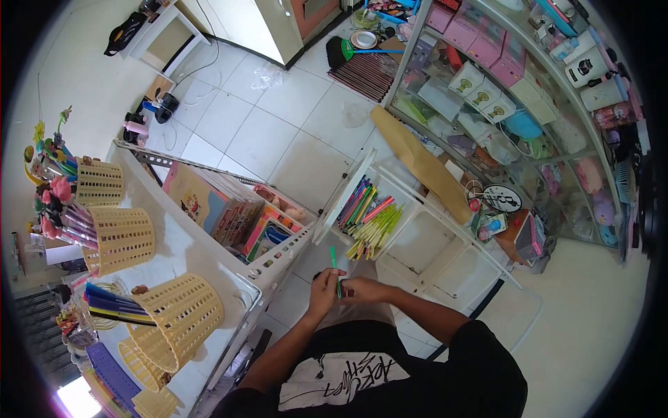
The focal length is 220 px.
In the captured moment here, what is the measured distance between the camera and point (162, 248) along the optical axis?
217mm

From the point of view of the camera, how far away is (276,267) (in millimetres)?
290

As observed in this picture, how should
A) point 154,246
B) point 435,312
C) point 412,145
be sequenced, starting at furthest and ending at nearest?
point 412,145
point 435,312
point 154,246

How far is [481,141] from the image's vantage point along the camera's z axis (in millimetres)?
814

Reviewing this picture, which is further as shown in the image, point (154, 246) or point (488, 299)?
point (488, 299)

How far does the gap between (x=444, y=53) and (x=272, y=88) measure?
3.615ft

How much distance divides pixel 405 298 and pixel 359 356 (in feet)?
0.718

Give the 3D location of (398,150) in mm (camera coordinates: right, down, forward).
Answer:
(405, -316, 1189)

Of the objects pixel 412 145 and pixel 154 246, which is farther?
pixel 412 145

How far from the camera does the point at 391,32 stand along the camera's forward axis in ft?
3.834

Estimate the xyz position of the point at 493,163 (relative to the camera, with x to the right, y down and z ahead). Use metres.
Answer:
(0.964, -0.240, 0.969)

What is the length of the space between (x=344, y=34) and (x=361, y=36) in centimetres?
16.3

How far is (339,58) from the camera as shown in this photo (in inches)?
48.83

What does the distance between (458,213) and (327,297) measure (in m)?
1.060

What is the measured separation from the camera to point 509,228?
39.54 inches

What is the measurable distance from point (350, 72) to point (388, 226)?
3.467ft

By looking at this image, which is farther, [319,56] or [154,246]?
[319,56]

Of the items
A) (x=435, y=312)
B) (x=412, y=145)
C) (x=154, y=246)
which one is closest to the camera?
(x=154, y=246)

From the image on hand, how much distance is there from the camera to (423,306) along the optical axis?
0.435m

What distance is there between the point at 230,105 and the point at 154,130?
815 millimetres

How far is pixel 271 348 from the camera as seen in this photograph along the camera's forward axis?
0.387 meters

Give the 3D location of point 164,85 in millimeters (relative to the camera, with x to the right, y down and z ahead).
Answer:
(-1461, -1055, 1255)

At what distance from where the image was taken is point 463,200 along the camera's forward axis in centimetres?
113.3
